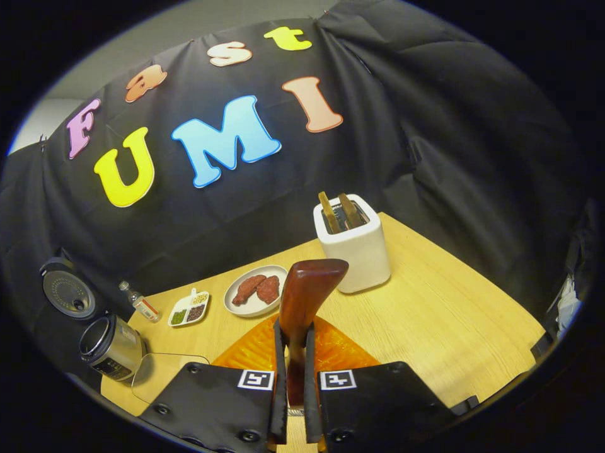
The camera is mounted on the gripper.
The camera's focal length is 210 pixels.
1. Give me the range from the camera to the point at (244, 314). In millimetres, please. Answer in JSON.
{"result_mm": 422}
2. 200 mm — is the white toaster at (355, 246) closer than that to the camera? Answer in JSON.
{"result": false}
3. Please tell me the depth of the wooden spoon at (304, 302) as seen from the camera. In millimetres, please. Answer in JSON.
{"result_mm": 97}
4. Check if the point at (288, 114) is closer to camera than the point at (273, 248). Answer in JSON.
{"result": true}
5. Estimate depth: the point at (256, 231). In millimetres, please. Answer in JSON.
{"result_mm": 795}
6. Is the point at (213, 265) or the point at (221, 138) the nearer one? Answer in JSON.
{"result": "point at (221, 138)"}
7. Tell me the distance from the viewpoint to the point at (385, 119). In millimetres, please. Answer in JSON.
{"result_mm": 692}
